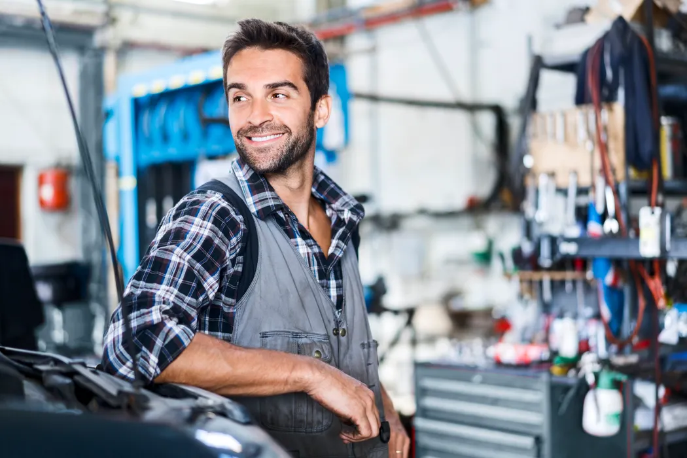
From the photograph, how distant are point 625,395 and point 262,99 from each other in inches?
78.1

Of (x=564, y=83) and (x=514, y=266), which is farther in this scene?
(x=564, y=83)

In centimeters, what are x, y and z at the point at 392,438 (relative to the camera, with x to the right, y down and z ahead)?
(10, 44, 167)

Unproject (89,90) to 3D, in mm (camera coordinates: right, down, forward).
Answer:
(-2817, -1533, 8711)

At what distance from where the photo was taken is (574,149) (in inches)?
132

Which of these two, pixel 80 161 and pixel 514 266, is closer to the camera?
pixel 514 266

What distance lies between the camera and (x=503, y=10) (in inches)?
294

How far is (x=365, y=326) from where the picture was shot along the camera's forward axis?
5.48 ft

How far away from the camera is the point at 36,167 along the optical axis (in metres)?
8.46

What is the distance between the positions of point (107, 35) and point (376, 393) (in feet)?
26.0

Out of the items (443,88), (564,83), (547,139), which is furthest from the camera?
(443,88)

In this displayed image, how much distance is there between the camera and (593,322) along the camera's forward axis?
11.4 ft

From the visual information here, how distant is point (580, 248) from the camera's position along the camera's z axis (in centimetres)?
312

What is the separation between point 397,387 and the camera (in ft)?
22.5

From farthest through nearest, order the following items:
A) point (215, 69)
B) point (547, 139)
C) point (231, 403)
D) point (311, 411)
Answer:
point (215, 69), point (547, 139), point (311, 411), point (231, 403)

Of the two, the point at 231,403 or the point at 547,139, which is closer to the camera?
the point at 231,403

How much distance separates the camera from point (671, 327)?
11.0ft

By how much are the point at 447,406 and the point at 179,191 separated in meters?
2.62

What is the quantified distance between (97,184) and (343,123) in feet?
9.93

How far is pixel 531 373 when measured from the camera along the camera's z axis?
2.89 metres

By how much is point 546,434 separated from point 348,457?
1515 millimetres

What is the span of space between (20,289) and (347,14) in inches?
248

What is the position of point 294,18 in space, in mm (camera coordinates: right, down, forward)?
(-613, -2609, 9750)
